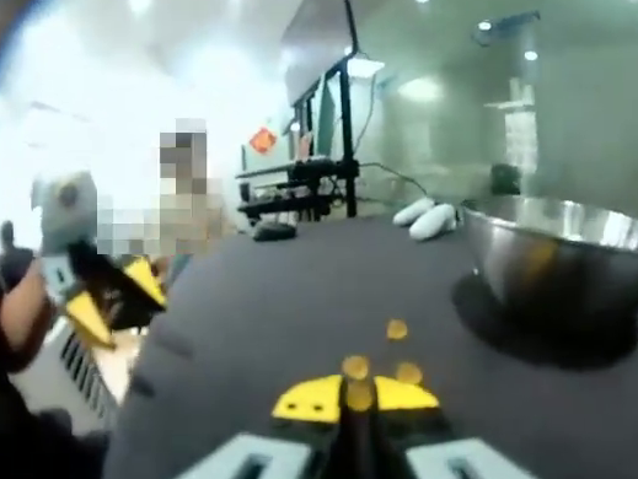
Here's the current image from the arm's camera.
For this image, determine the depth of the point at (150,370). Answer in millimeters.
161 millimeters
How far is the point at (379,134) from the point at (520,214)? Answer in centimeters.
103.8 centimeters
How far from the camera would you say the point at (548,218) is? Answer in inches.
7.8 inches
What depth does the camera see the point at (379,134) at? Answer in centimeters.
113.4 centimeters
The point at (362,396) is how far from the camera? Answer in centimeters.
12.6 centimeters
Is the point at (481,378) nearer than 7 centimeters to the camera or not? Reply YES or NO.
NO
